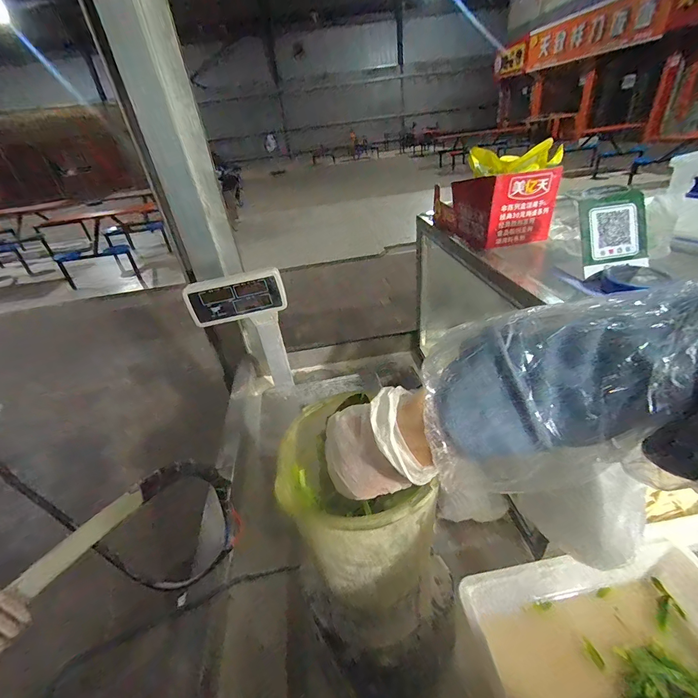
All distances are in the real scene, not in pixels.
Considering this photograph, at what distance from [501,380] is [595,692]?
553 mm

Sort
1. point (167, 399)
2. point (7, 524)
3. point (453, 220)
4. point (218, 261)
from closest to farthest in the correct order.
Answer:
1. point (453, 220)
2. point (218, 261)
3. point (7, 524)
4. point (167, 399)

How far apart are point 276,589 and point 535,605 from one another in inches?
16.83

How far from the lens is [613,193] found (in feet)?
1.658

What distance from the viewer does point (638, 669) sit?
0.471 m

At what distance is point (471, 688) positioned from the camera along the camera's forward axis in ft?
1.532

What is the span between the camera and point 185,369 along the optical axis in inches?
104.30

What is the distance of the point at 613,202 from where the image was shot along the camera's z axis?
0.501 meters

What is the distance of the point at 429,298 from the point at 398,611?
2.752 ft

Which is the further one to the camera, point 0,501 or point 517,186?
point 0,501

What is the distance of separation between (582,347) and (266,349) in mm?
767

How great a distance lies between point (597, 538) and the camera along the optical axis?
0.431 m

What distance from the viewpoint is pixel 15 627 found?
92mm

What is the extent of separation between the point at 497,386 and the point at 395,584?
0.238m

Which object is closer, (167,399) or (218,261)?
(218,261)

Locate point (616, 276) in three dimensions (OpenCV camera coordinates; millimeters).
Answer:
(369, -100, 479)

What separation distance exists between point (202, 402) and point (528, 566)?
7.930 feet

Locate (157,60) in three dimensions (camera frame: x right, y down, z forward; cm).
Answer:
(-43.0, -64.9, 78.0)

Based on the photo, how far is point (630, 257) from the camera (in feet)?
1.643

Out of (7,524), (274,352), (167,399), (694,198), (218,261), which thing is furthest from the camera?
(167,399)

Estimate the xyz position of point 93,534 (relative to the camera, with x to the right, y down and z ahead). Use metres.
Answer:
(-0.082, 0.059, 0.111)

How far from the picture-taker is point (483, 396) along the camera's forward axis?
0.223 m

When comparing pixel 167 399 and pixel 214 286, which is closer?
pixel 214 286
